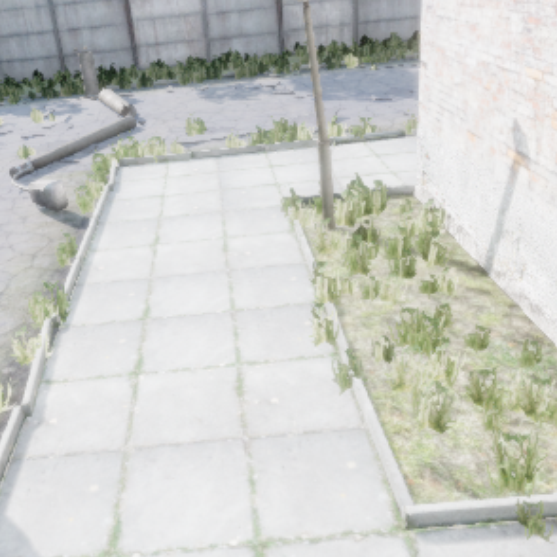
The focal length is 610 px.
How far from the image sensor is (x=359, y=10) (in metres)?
23.1

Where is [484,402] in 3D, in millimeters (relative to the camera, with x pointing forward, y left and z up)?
(5231, -1603, -956)

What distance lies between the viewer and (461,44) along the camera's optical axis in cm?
724

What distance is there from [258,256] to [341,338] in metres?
2.31

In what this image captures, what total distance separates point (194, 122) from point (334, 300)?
27.6 ft

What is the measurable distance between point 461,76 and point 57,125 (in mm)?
11510

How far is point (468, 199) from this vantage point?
768 cm

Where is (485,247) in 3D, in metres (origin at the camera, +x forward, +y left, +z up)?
(7.41, -2.36, 0.41)

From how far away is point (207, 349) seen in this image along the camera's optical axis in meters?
6.32

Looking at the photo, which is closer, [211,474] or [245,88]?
[211,474]

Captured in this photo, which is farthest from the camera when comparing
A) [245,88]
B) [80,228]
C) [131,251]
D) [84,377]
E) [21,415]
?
[245,88]

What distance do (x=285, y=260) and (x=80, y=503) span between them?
4175 millimetres

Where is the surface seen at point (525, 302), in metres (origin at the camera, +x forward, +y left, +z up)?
(6.66, -2.49, -0.20)

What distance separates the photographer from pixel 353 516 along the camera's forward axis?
14.9 ft

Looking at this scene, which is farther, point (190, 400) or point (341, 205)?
point (341, 205)

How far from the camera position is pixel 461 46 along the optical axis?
7.24 meters

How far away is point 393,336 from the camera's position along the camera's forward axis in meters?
6.18

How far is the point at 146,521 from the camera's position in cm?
450

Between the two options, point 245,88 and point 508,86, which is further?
point 245,88

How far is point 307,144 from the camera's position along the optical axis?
12310mm

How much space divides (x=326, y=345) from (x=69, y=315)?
3.03m

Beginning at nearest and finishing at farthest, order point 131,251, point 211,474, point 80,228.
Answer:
point 211,474
point 131,251
point 80,228

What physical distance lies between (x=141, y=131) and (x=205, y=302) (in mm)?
8627
